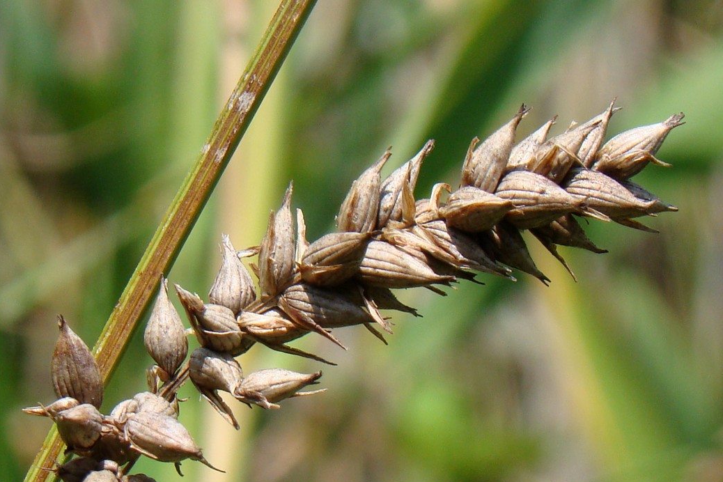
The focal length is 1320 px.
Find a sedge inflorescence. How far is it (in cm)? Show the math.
Position in the image: (336, 297)
Opposite edges: (60, 468), (682, 117)
Apparent size = sqrt((682 - 60)**2 + (468 - 117)**2) = 714 px
Actual size ~ 3.1 cm
Depth = focal length * actual size / apparent size = 1320 * 3.1 / 714 = 5.7 cm
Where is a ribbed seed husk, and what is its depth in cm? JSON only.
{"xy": [283, 246], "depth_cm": 5.8}
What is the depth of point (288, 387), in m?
0.055
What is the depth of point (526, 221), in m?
0.059
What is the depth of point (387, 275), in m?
0.057
